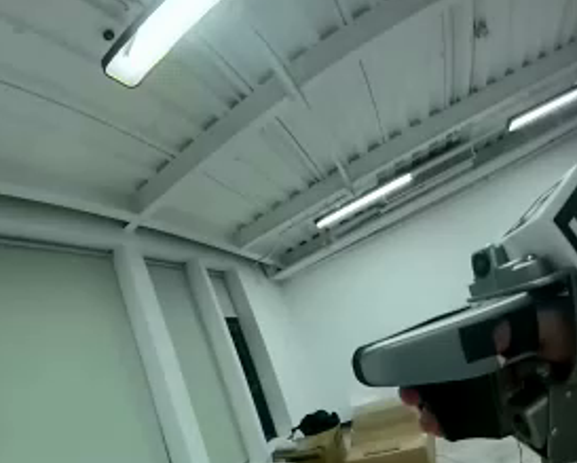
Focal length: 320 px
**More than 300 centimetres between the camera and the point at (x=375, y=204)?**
Yes.

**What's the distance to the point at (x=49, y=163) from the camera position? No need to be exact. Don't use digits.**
One hundred sixty-eight centimetres.

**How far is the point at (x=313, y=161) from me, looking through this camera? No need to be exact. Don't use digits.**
Three hundred thirty-six centimetres.

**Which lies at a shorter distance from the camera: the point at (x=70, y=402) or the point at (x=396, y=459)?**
The point at (x=70, y=402).

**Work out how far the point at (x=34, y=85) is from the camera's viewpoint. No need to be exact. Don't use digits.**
One hundred twenty-nine centimetres.

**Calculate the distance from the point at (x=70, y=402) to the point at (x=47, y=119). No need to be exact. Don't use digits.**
One hundred sixty-four centimetres.

